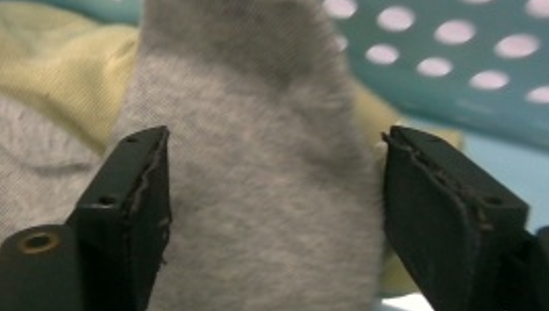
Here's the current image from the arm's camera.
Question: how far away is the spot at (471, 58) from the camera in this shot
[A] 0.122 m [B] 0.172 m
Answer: A

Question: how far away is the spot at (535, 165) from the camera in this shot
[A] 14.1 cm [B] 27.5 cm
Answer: A

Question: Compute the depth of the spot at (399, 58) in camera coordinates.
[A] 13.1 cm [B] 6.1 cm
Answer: A

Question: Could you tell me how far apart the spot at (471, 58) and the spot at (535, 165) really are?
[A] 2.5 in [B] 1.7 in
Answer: B

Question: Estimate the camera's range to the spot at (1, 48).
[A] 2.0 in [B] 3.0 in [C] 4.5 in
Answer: C

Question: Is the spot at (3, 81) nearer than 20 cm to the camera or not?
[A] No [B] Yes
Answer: B

